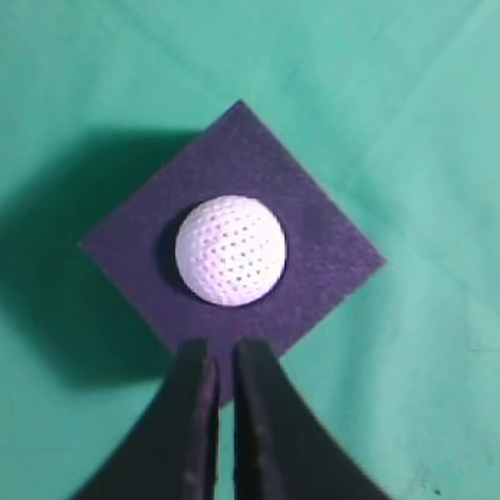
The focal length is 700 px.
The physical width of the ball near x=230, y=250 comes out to 4.1 cm.
